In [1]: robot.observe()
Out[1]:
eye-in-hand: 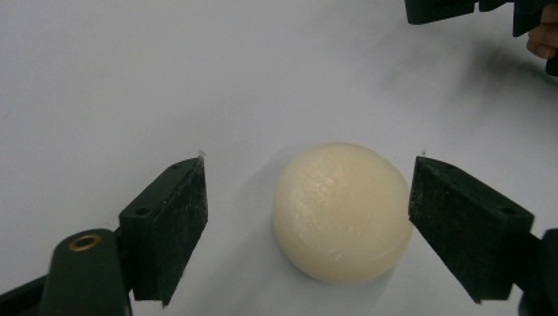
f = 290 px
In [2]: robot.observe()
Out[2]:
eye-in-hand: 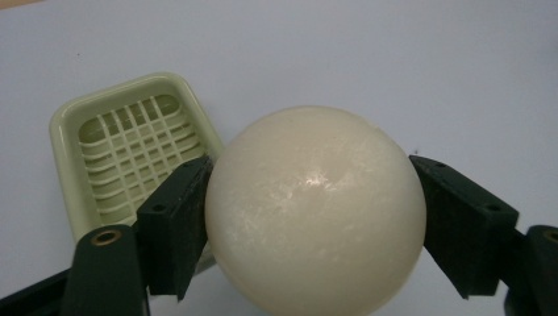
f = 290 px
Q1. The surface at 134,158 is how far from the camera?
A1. about 177 mm

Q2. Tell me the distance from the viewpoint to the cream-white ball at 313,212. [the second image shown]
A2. about 71 mm

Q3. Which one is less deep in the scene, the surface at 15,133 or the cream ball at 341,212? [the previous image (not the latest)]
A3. the cream ball at 341,212

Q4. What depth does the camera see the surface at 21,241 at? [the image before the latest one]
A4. about 144 mm

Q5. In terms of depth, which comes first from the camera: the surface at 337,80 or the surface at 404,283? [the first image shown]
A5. the surface at 404,283

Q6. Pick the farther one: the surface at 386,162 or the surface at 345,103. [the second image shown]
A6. the surface at 345,103

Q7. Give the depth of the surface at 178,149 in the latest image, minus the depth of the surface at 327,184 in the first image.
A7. 47 mm

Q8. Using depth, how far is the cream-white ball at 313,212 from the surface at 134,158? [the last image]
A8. about 145 mm

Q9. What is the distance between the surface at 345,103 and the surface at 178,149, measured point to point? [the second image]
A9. about 134 mm

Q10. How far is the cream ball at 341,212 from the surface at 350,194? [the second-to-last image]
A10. about 10 mm

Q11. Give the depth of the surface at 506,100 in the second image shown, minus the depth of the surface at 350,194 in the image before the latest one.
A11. 115 mm

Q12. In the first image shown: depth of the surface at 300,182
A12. about 135 mm

